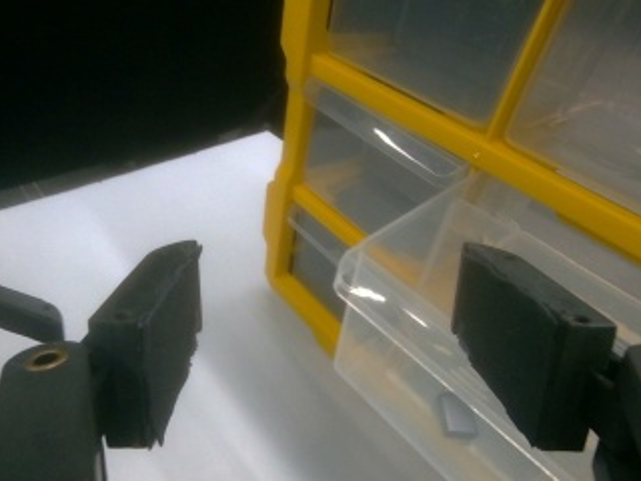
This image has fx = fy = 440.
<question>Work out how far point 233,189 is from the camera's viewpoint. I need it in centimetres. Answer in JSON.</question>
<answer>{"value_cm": 51.0}</answer>
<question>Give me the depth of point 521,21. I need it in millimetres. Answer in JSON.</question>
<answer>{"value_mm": 183}</answer>
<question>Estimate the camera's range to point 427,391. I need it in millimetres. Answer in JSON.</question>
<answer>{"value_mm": 179}</answer>
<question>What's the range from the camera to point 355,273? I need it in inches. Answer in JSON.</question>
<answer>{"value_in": 6.2}</answer>
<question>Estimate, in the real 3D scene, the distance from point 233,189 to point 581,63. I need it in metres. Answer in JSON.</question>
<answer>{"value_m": 0.392}</answer>
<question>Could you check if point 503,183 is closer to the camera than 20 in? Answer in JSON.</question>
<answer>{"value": true}</answer>
